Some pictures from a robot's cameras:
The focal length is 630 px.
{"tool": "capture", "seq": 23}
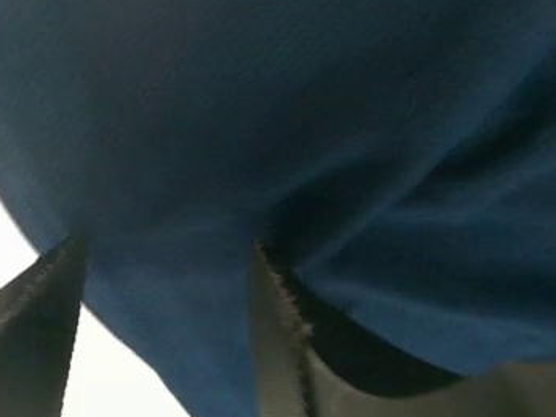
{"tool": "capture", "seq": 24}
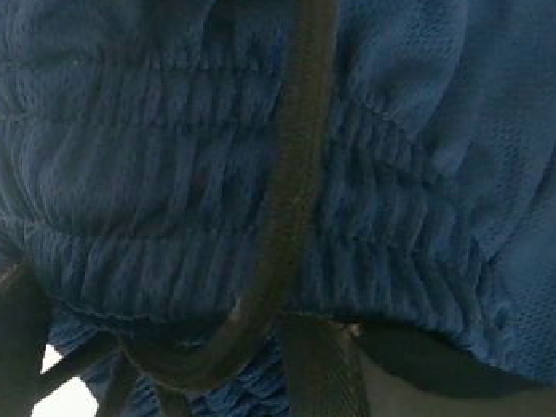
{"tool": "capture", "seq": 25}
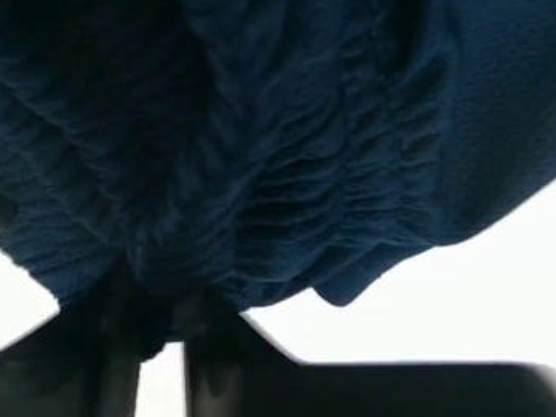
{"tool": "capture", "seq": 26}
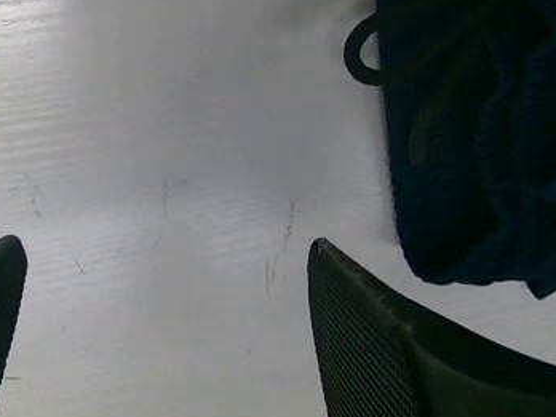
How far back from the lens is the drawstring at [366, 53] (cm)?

24.6

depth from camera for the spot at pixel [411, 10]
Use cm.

22.2

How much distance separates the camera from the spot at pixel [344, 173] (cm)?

26.7

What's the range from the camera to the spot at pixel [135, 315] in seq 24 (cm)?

9.4

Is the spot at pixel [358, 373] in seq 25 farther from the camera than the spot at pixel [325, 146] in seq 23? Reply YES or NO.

NO.

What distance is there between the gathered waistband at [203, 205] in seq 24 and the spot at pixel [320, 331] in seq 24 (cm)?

2.6

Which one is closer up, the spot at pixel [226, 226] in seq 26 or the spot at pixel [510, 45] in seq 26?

spot at pixel [510, 45] in seq 26

